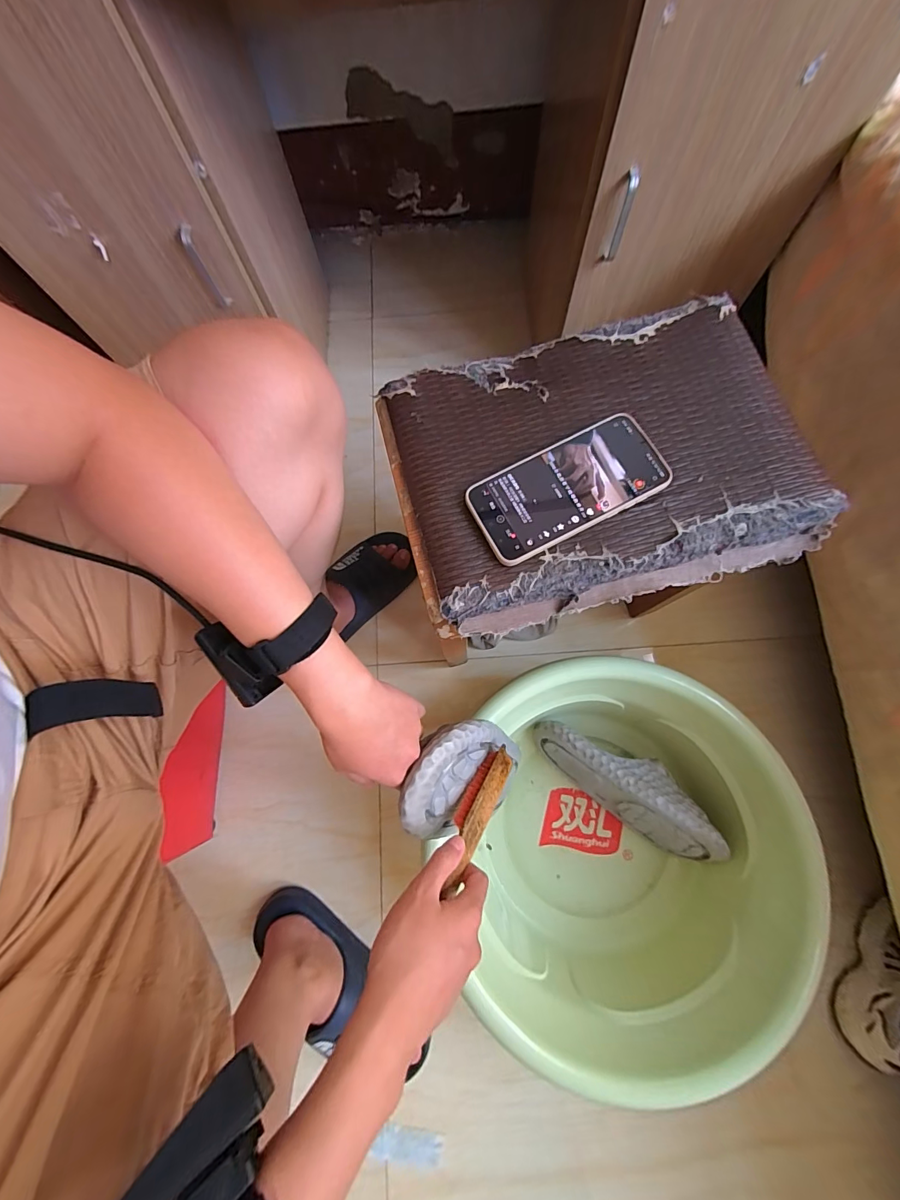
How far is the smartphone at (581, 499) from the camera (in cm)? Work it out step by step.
Edge pixels: (481, 533), (653, 444)
Actual size across the view: about 16.6 cm
Size in the image = sqrt((653 - 481)^2 + (533 - 444)^2) = 194 px
Focal length: about 410 px
Depth = focal length * actual size / size in the image = 410 * 16.6 / 194 = 35.1 cm
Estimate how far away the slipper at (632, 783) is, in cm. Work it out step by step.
Edge pixels: (550, 721), (726, 860)
Actual size across the view: about 32.8 cm
Size in the image = sqrt((726 - 550)^2 + (860 - 721)^2) = 224 px
Depth = focal length * actual size / size in the image = 410 * 32.8 / 224 = 60.0 cm
